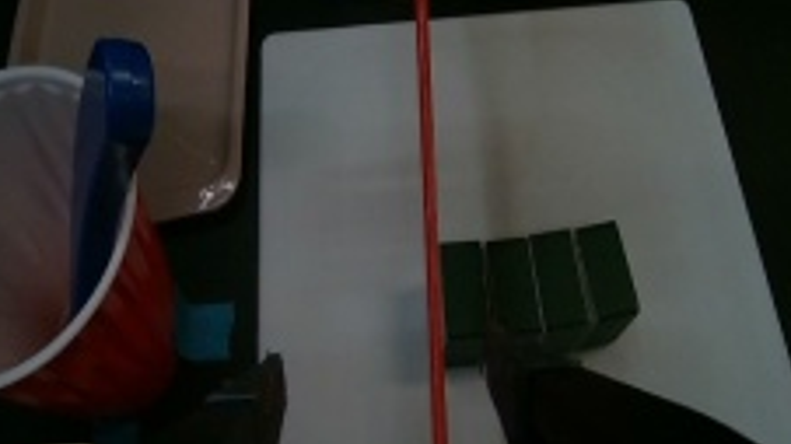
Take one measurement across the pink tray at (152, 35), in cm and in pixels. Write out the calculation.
Physical size ~ 14.7 cm
Endpoints: (16, 32), (246, 38)
Size in the image = sqrt((246 - 16)**2 + (38 - 32)**2) = 230 px
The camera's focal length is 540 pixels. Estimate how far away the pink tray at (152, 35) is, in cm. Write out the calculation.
Depth = focal length * physical size / size in the image = 540 * 14.7 / 230 = 34.5 cm
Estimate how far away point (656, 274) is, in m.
0.29
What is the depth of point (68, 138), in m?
0.23
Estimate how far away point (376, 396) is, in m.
0.27
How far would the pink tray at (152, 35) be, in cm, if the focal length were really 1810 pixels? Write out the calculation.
Depth = focal length * physical size / size in the image = 1810 * 14.7 / 230 = 115.7 cm
